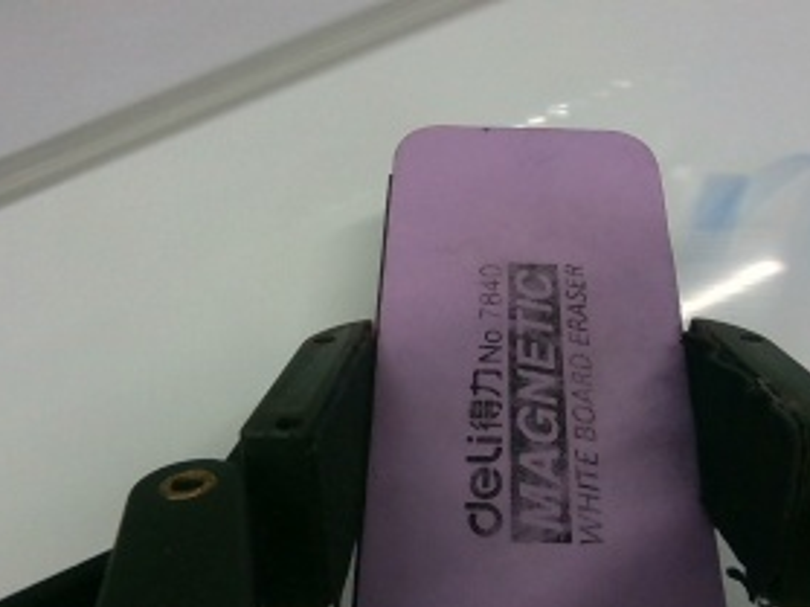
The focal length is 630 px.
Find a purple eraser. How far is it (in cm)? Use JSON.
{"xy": [541, 588], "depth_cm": 7.7}
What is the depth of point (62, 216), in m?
0.166
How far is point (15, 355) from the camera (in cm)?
14.8
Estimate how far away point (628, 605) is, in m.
0.077
